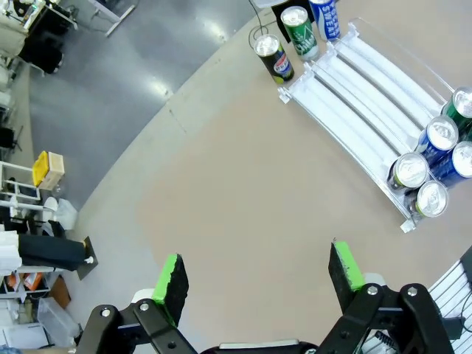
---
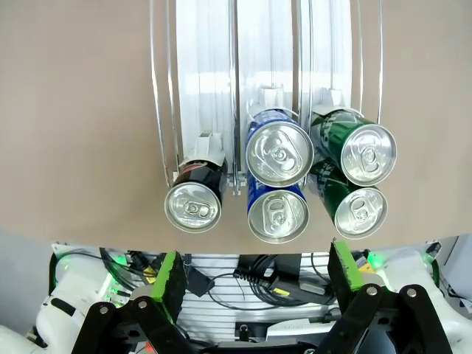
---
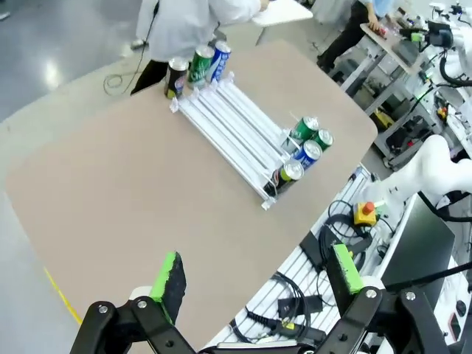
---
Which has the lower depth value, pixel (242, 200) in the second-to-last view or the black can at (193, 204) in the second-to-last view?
That's the black can at (193, 204) in the second-to-last view.

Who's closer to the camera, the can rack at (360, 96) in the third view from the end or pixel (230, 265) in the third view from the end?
The nearer one is the can rack at (360, 96) in the third view from the end.

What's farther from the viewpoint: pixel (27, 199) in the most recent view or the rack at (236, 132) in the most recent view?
I'd go with the rack at (236, 132) in the most recent view.

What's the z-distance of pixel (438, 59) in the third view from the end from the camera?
Its depth is about 0.418 m.

